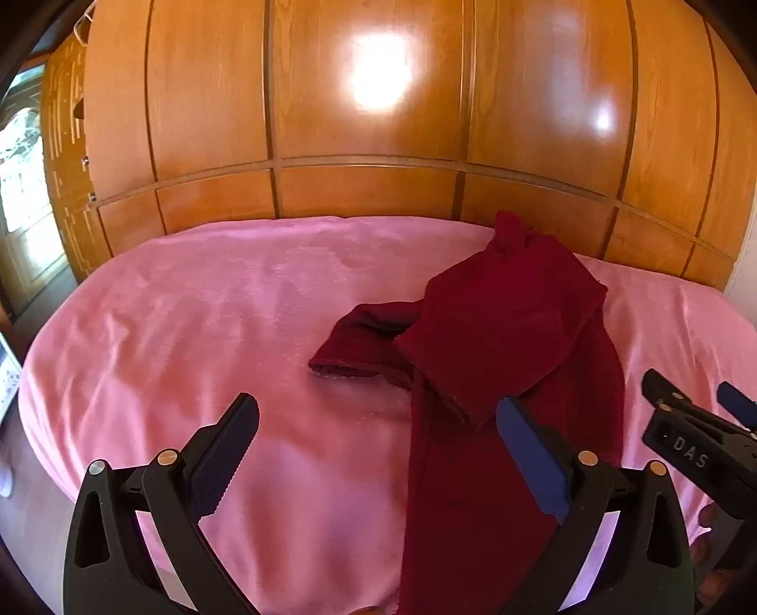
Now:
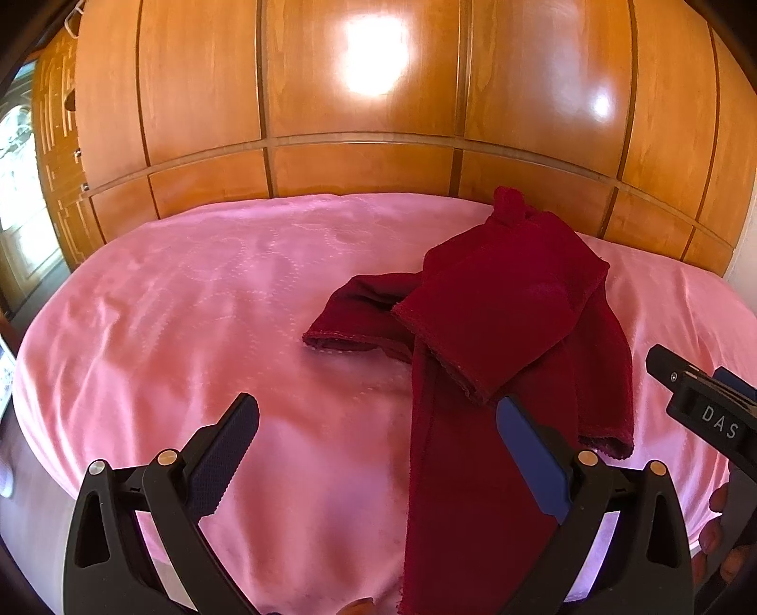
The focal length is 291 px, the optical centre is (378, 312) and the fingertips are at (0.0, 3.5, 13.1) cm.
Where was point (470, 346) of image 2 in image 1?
[467, 378]
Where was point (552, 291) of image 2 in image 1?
[548, 319]
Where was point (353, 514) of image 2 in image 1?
[354, 530]
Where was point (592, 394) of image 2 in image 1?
[583, 419]
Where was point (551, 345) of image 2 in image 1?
[545, 373]
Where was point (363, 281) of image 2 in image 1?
[366, 310]
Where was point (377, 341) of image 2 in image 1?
[379, 369]
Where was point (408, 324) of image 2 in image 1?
[407, 356]
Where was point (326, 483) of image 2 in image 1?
[329, 500]
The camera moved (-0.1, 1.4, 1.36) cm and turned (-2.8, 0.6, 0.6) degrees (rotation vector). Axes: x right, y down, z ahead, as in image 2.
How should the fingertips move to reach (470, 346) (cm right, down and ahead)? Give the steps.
In image 1: (467, 378)
Lens distortion: too large to triangulate
Depth ≈ 18.2 cm
Right of the camera ≈ 6.1 cm
Down from the camera ≈ 2.2 cm
Offset = (right, down, depth) − fingertips = (6.1, 2.2, 18.2) − (0.0, 3.5, 13.1) = (6.1, -1.3, 5.1) cm
Between the fingers? no
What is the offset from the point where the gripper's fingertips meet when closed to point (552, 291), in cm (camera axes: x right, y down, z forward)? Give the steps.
In image 1: (548, 319)
Lens distortion: too large to triangulate
Depth ≈ 23.5 cm
Right of the camera ≈ 16.2 cm
Down from the camera ≈ -2.0 cm
Offset = (right, down, depth) − fingertips = (16.2, -2.0, 23.5) − (0.0, 3.5, 13.1) = (16.2, -5.5, 10.4) cm
Between the fingers? no
